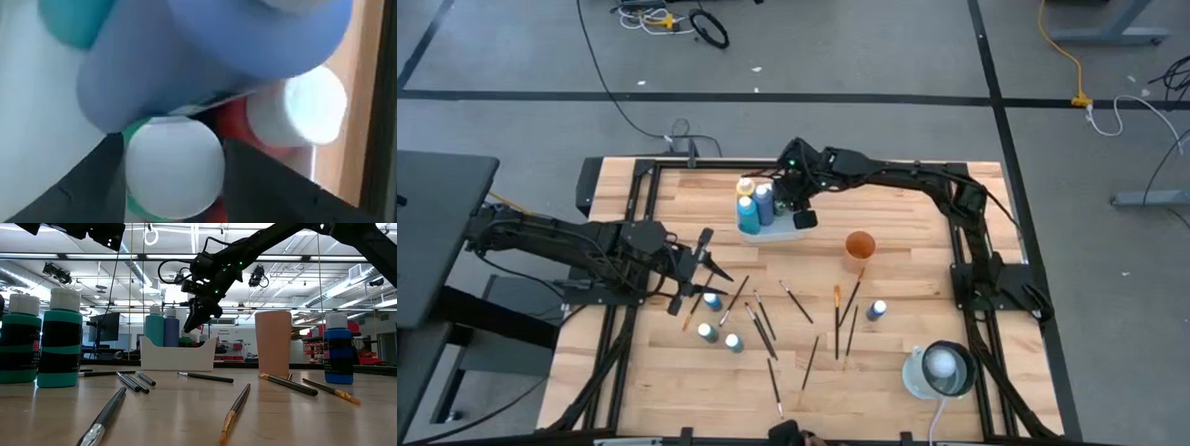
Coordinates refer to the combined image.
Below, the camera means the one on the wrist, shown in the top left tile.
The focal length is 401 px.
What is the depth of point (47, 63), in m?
0.208
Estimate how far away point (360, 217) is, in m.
0.063
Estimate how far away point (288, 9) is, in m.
0.072
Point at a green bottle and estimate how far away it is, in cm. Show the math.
Location: (172, 169)
Endpoints: (170, 116), (177, 220)
Size in the image = √((177 − 170)² + (220 − 116)²) = 104 px
True size ≈ 2.6 cm
Distance from the camera = focal length × true size / size in the image = 401 × 2.6 / 104 = 10.0 cm
